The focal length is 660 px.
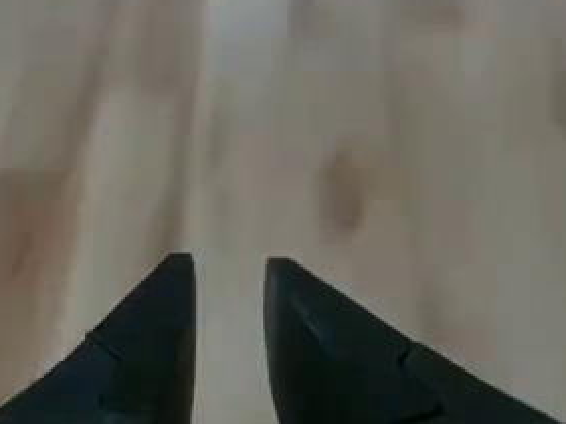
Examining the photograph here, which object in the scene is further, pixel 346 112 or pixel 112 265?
pixel 346 112

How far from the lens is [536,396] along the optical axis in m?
0.241

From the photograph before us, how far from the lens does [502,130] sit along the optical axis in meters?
0.302

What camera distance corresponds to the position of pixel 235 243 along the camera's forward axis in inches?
10.34

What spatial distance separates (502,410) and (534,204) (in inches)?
9.12

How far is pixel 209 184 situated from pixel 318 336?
0.201 metres

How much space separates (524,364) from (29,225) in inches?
7.64

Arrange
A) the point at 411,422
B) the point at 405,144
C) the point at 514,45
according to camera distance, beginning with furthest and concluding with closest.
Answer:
1. the point at 514,45
2. the point at 405,144
3. the point at 411,422

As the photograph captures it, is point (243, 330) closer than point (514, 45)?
Yes

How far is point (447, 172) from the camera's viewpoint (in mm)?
288

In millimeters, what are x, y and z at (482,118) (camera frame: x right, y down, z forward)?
(86, -42, 305)

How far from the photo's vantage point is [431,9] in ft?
1.117

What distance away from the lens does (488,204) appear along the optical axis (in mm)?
280

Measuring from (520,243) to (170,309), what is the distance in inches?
8.53

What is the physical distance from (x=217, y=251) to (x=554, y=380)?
0.127 m

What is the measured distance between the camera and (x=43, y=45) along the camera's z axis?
31.2 centimetres

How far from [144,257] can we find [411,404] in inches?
7.97

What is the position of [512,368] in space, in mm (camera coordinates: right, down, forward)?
(78, 54, 245)

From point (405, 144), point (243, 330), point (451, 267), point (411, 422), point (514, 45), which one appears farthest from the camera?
point (514, 45)

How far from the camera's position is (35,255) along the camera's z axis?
0.829 feet

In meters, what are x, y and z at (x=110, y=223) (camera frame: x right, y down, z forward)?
(-0.072, 0.005, 0.263)

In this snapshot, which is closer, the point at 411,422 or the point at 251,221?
the point at 411,422

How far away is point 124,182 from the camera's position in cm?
27.4
